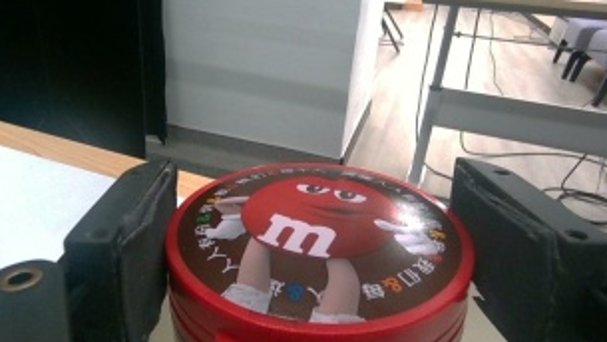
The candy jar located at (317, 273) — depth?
71mm.
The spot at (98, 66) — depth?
1189mm.
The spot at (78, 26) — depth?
1156mm.
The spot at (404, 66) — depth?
3280mm.
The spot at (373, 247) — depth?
78mm.
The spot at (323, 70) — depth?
1541mm.
